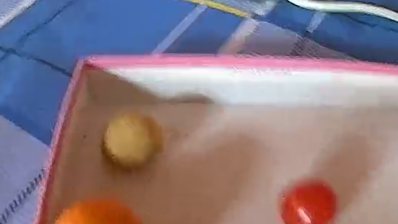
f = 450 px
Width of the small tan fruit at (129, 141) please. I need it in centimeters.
Something like 2.6 centimeters.

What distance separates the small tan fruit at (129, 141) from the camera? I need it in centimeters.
Around 19.8 centimeters.

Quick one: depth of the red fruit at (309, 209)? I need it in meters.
I'd say 0.185 meters.

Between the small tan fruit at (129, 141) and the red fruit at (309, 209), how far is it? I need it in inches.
Approximately 3.3 inches.

